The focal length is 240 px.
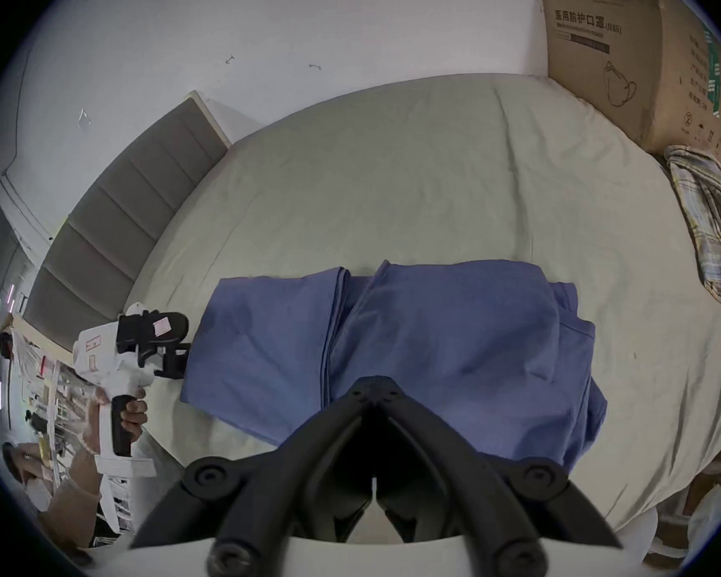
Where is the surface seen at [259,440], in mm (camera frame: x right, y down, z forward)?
(-107, 159, 204)

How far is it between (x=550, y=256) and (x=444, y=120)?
15.09 inches

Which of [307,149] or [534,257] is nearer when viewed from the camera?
[534,257]

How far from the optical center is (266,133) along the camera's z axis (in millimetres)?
792

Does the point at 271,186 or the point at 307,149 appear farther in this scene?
the point at 307,149

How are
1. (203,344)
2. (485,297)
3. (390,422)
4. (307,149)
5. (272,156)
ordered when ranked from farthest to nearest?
1. (272,156)
2. (307,149)
3. (203,344)
4. (485,297)
5. (390,422)

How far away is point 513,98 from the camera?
0.40 metres

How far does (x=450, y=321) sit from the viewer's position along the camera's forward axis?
7.40 inches

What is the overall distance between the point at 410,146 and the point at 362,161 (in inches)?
3.68

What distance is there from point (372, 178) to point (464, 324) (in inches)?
11.04

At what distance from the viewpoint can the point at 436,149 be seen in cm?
34.9

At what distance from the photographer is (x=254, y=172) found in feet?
1.84

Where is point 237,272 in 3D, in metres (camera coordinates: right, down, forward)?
(-0.198, -0.024, 0.352)

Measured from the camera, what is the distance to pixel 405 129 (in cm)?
42.0

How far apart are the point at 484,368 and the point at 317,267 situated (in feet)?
0.72

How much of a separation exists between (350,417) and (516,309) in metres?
0.17

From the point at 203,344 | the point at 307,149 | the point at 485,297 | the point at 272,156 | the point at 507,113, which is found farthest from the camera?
the point at 272,156

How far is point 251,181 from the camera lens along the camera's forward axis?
0.53 meters

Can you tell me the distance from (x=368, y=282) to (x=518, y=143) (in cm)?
36.2

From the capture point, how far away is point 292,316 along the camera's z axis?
0.24 meters

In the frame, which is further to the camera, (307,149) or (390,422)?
(307,149)

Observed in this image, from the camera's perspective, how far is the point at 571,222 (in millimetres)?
205

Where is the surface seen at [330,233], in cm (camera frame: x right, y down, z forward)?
(-4.2, -7.6, 32.2)
